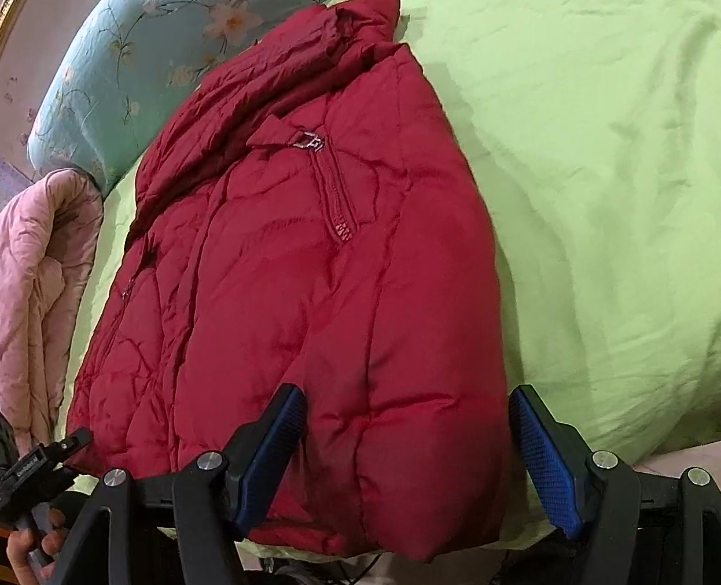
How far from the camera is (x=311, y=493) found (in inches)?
4.01

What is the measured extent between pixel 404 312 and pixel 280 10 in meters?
0.64

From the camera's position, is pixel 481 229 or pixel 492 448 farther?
pixel 481 229

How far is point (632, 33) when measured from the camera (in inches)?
6.01

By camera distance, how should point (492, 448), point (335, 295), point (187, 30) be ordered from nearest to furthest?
point (492, 448) < point (335, 295) < point (187, 30)

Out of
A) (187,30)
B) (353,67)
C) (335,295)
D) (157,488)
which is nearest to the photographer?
(157,488)

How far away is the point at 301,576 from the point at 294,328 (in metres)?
0.47

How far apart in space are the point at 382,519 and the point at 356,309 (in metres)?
0.07

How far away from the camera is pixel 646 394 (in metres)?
0.09

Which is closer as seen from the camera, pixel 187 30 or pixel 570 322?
pixel 570 322

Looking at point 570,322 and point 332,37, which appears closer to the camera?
point 570,322

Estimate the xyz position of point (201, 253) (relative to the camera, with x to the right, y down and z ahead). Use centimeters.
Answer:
(-13.6, -3.3, 28.4)

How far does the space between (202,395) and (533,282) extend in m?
0.17

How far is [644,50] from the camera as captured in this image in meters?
0.14

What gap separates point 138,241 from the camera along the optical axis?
429mm

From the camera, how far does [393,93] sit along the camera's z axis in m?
0.22

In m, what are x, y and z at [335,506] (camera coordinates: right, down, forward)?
(-0.009, 0.065, 0.096)

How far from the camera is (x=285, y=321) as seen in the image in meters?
0.15

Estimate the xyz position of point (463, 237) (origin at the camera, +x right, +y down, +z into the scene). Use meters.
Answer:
(0.037, -0.020, 0.123)

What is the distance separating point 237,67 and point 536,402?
0.44 metres

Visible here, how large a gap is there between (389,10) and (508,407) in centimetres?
41.9

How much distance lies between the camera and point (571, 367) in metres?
0.10

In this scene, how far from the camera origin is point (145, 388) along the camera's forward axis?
25.8 centimetres
